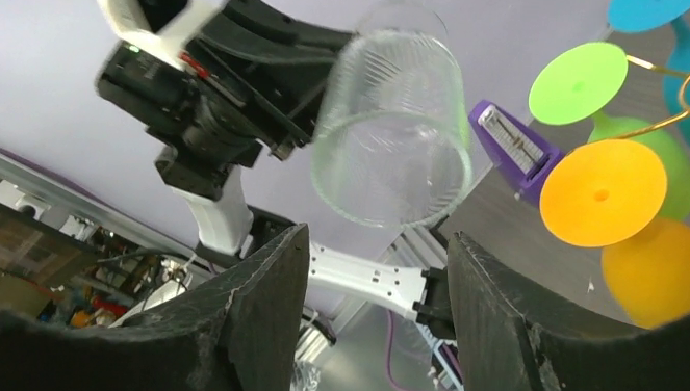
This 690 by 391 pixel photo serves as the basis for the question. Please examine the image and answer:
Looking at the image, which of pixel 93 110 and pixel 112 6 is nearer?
pixel 112 6

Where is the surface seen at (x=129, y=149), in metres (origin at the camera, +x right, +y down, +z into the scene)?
(-0.336, -0.073, 0.735)

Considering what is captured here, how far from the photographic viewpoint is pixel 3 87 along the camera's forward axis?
65.8 cm

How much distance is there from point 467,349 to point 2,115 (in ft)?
2.54

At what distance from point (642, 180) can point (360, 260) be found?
0.42m

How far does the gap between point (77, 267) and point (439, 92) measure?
0.72 metres

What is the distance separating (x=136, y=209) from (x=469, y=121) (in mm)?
560

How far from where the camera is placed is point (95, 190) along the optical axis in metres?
0.75

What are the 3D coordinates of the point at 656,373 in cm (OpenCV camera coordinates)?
(2.8, 1.6, 3.9)

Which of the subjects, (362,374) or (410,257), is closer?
(362,374)

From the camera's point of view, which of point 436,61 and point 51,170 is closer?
point 436,61

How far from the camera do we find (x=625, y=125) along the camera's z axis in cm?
34.3

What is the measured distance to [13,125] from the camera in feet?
2.23

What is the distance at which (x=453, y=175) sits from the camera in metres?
0.17

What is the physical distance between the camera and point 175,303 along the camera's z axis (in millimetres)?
88

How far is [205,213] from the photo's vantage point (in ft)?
1.69

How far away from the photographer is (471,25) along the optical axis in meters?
0.80

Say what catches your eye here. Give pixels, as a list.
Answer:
- glass (392,141)
